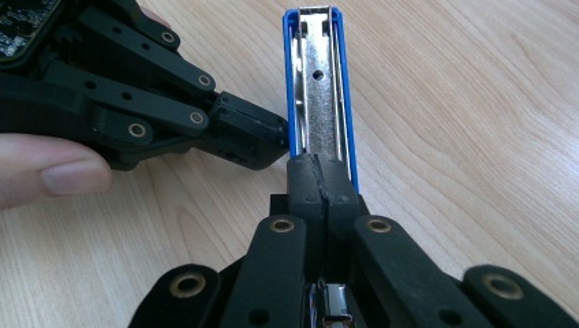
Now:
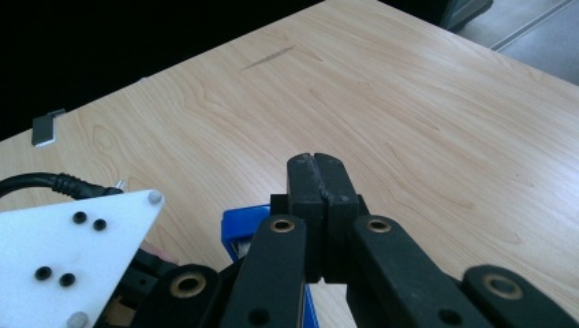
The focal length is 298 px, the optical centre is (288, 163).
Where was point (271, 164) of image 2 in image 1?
hidden
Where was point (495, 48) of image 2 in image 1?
out of view
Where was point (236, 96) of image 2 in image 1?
out of view
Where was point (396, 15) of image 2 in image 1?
out of view
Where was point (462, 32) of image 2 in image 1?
out of view
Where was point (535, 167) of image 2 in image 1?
out of view
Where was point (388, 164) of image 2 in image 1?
[514, 70]
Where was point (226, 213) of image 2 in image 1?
moved
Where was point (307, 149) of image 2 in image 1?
[381, 36]
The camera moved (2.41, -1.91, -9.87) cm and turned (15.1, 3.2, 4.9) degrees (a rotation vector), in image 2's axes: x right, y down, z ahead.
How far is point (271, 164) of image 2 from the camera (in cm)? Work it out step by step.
Same point in image 1: hidden, so can't triangulate
Depth: about 29.8 cm
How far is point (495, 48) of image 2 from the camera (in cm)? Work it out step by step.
Same point in image 1: out of view, so can't triangulate
Depth: about 151.5 cm
